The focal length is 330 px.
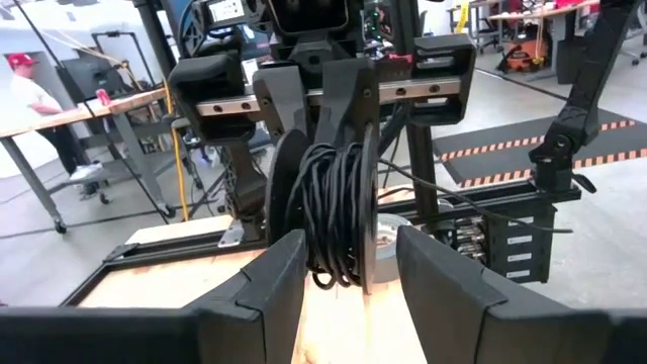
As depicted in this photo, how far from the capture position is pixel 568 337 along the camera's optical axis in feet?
0.14

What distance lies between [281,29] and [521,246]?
2.172ft

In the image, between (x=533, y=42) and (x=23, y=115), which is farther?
(x=533, y=42)

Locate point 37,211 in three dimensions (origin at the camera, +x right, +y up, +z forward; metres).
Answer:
(-3.153, -0.293, 3.542)

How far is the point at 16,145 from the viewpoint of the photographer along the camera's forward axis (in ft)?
9.40

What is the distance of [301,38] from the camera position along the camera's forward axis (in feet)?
0.64

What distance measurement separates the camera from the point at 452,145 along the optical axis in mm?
2781

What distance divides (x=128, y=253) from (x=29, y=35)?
4.57 metres

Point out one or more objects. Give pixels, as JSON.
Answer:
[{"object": "coiled cord", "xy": [329, 211]}]

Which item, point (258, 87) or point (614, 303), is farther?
point (614, 303)

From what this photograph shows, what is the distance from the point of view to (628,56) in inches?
147.02

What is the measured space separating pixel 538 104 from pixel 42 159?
17.433 ft

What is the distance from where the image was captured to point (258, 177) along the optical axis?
2.165 feet

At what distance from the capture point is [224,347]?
40mm

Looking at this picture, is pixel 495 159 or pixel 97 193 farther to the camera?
pixel 97 193

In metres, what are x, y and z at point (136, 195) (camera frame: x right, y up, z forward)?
(-2.010, -0.113, 3.456)

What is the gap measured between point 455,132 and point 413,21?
2719mm

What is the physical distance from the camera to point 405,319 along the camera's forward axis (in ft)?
1.55
